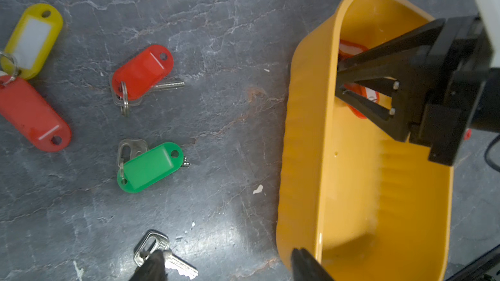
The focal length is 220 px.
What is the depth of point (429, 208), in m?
0.218
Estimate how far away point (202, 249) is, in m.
0.179
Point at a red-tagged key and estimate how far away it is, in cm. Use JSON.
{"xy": [16, 99], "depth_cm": 12.6}
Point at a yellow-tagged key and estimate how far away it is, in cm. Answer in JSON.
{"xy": [39, 25], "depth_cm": 13.3}
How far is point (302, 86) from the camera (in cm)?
18.0
